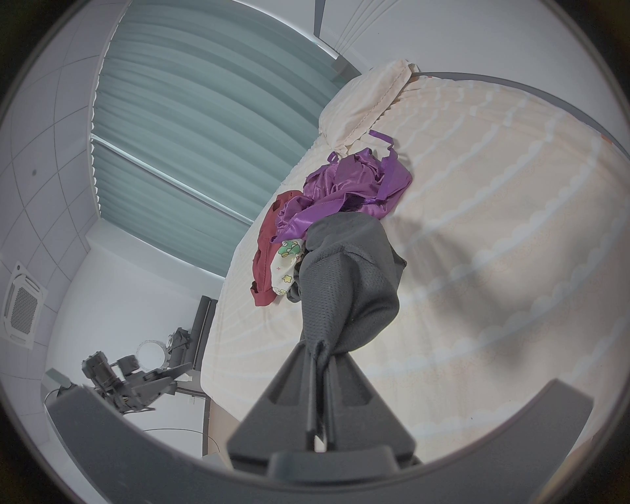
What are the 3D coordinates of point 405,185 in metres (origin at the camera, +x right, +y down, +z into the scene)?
(0.164, -0.120, 0.273)

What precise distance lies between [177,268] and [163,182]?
154.8 cm

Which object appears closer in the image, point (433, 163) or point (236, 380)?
point (433, 163)

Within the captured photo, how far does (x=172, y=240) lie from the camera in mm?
2159

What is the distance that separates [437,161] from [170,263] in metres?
3.405

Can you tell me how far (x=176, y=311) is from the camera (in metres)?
2.231

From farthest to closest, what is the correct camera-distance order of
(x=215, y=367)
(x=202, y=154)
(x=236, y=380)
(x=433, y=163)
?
1. (x=202, y=154)
2. (x=215, y=367)
3. (x=236, y=380)
4. (x=433, y=163)

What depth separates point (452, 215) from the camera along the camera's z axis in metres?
0.188

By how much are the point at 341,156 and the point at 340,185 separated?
274 millimetres

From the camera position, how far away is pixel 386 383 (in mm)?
167

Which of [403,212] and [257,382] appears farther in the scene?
[257,382]

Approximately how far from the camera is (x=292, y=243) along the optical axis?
14.14 inches

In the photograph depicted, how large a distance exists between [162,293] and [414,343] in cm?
334.0

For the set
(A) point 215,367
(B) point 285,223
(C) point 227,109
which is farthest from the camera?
(C) point 227,109

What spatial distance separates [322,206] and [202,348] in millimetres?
2843

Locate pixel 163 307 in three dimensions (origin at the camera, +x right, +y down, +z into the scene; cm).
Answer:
(-243.9, 89.0, 212.0)

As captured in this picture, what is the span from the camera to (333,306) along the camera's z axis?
8.4 centimetres

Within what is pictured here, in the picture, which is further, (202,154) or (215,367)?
(202,154)

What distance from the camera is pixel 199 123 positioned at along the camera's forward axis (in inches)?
43.04

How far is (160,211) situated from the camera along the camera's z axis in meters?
1.751

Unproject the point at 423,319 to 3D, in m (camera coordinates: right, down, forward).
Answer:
(0.129, 0.079, 0.171)

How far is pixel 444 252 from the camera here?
0.597 feet

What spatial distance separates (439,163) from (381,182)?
0.384 feet
